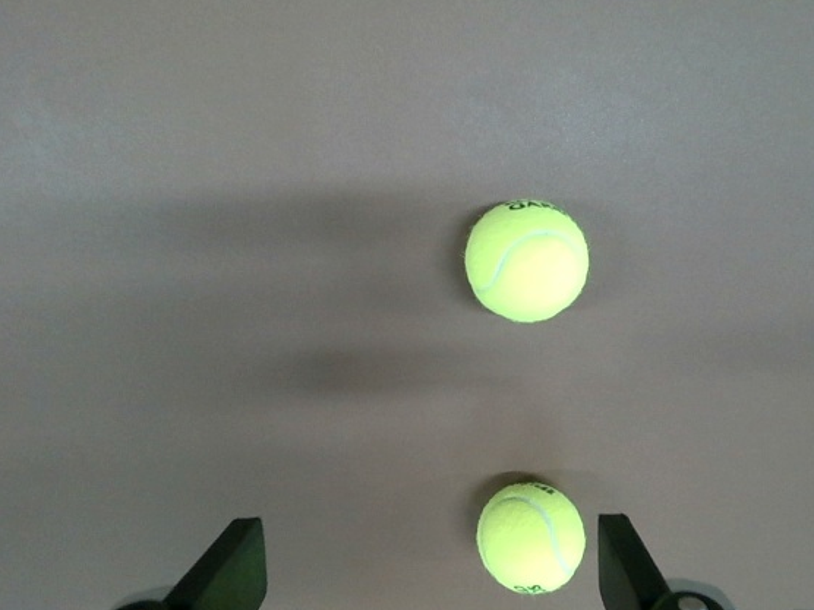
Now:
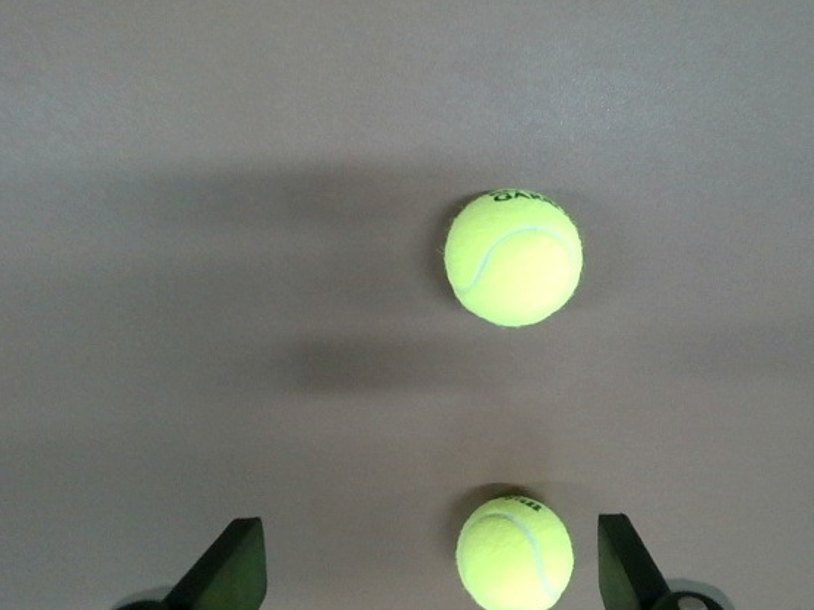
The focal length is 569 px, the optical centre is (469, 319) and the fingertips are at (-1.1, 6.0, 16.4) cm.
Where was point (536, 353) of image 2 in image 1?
[548, 347]
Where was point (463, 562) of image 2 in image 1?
[483, 542]
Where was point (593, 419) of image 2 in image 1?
[602, 410]
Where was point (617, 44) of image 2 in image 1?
[615, 70]
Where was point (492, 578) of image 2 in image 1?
[510, 556]
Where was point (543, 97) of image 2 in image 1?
[550, 117]
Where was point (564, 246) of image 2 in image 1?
[572, 249]
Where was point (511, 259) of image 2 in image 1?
[526, 260]
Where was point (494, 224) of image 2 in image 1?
[509, 230]
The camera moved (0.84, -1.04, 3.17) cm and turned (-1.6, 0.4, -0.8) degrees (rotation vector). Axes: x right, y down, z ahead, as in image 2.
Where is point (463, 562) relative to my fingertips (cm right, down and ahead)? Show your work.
Same point in image 1: (483, 542)
Lens distortion: small
Corrected for the turn = (483, 542) rotated by (1.6, -0.4, 0.8) degrees = (476, 524)
Parallax in y = 524 - 562 = -38 px
Pixels from centre = 524 - 319 = 205 px
Depth = (focal length * move down - pixels from centre * move ahead) / parallax = (569 * (-1.04) - 205 * 3.17) / (-38) = (-591.76 - 649.85) / (-38) = -1241.61 / (-38) = 32.7 cm
Right of the camera = (x - centre x) * depth / focal length = (463 - 469) * 32.7 / 569 = -0.3 cm
Down from the camera = (y - centre y) * depth / focal length = (562 - 319) * 32.7 / 569 = 14.0 cm
From the fingertips = (right, down, depth) - fingertips = (-0.3, 14.0, 32.7) - (-1.1, 6.0, 16.4) = (0.8, 8.0, 16.3) cm
Would the fingertips close on that exact spot? no
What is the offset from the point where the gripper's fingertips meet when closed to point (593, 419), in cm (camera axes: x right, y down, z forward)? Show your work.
Same point in image 1: (602, 410)
Lens distortion: small
Corrected for the turn = (602, 410) rotated by (1.6, -0.4, 0.8) degrees = (596, 395)
Parallax in y = 395 - 419 = -24 px
Pixels from centre = 395 - 319 = 76 px
Depth = (focal length * move down - pixels from centre * move ahead) / parallax = (569 * (-1.04) - 76 * 3.17) / (-24) = (-591.76 - 240.92) / (-24) = -832.68 / (-24) = 34.7 cm
Right of the camera = (x - centre x) * depth / focal length = (593 - 469) * 34.7 / 569 = 7.6 cm
Down from the camera = (y - centre y) * depth / focal length = (419 - 319) * 34.7 / 569 = 6.1 cm
From the fingertips = (right, down, depth) - fingertips = (7.6, 6.1, 34.7) - (-1.1, 6.0, 16.4) = (8.7, 0.1, 18.3) cm
Would the fingertips close on that exact spot? no
